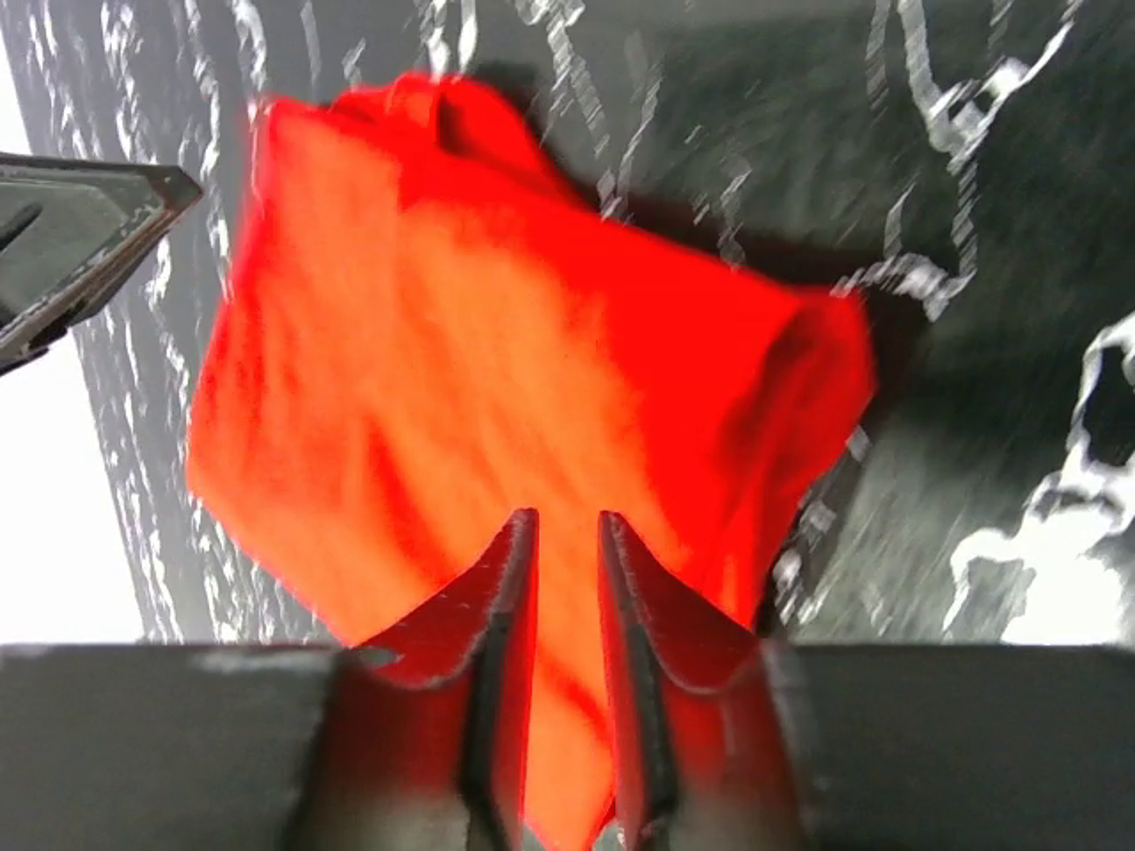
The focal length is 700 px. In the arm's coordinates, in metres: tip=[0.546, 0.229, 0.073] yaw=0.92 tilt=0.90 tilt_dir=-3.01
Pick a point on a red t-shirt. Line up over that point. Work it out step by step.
Red t-shirt: at (515, 390)
Where the gripper would land: (642, 488)
Gap right in the image ≈ -0.044 m
Gap up in the image ≈ 0.018 m
Image right, in the arm's axes = (cos(yaw), sin(yaw)) = (cos(0.92), sin(0.92)) = (0.606, 0.796)
Image up, in the arm's axes = (-sin(yaw), cos(yaw)) = (-0.796, 0.606)
Move = gap right * image right + gap up * image up = -0.044 * (0.606, 0.796) + 0.018 * (-0.796, 0.606) = (-0.041, -0.024) m
New position = tip + move = (0.546, 0.229) + (-0.041, -0.024) = (0.505, 0.205) m
Distance to move = sqrt((-0.041)^2 + (-0.024)^2) = 0.048 m
Lined up before moving (within 0.02 m)? 0.048 >= 0.02, so no
